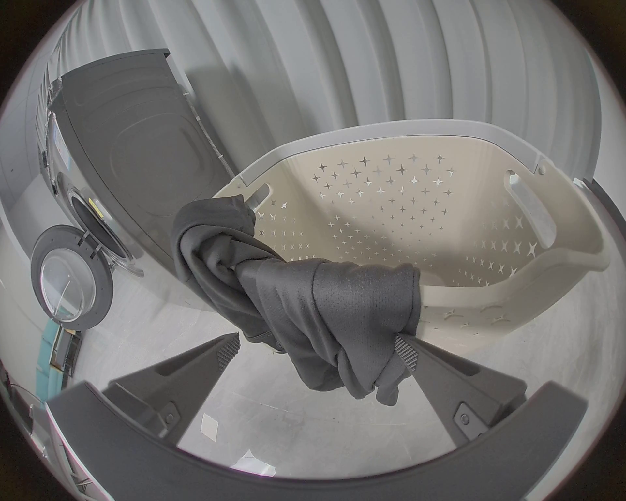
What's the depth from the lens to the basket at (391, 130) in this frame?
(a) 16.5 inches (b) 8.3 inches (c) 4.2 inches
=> (b)
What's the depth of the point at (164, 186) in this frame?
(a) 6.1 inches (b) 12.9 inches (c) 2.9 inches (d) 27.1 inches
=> (b)
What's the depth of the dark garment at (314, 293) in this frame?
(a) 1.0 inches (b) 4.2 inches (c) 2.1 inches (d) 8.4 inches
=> (b)
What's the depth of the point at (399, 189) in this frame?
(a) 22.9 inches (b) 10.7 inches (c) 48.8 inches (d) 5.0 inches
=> (b)
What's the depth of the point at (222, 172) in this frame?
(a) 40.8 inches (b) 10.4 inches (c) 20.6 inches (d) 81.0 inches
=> (c)
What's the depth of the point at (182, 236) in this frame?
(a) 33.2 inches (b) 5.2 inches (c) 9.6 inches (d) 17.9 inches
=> (b)
